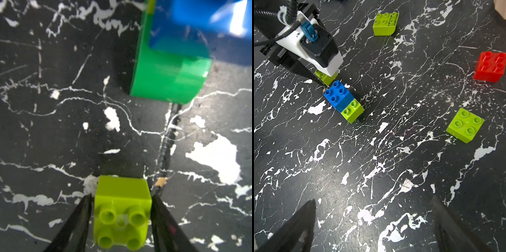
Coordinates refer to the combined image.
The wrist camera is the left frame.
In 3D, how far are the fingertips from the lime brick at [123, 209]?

Estimated at 1.7 centimetres.

